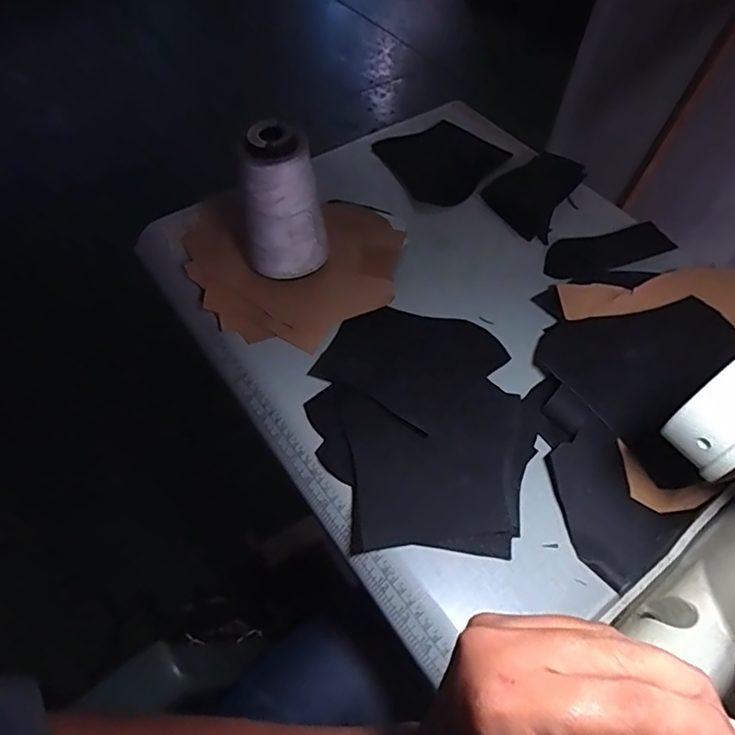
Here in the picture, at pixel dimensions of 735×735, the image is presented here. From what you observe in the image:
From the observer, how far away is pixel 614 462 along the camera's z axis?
43.0 cm

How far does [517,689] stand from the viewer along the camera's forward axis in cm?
19.6

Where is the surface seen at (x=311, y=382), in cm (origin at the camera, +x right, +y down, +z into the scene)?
(-5.2, 1.4, 49.0)

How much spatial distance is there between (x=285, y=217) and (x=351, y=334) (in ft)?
0.41

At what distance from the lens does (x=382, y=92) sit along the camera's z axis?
2.42 meters

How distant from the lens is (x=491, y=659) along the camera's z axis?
209 millimetres

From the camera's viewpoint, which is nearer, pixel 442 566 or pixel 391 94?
pixel 442 566

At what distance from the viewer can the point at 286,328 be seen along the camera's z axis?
1.727 feet

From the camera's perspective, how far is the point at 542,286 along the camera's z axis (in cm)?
57.3

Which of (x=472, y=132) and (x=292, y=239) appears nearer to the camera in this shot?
(x=292, y=239)

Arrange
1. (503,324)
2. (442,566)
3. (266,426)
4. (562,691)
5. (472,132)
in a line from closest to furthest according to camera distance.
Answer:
(562,691) → (442,566) → (266,426) → (503,324) → (472,132)

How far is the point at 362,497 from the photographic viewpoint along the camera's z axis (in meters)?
0.42

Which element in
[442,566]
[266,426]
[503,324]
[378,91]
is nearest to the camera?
[442,566]

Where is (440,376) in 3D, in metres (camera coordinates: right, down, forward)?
(0.067, 0.008, 0.485)

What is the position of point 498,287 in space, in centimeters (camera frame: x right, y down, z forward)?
(14.1, -8.6, 56.6)

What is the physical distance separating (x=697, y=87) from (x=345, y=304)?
84.5cm

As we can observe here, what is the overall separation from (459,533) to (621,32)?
1.09m

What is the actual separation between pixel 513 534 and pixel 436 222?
366 mm

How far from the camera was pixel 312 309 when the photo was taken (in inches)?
20.97

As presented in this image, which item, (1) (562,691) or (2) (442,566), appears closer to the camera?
(1) (562,691)

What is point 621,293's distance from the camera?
1.682ft

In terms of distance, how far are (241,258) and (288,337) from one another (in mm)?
102

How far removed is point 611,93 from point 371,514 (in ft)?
3.54
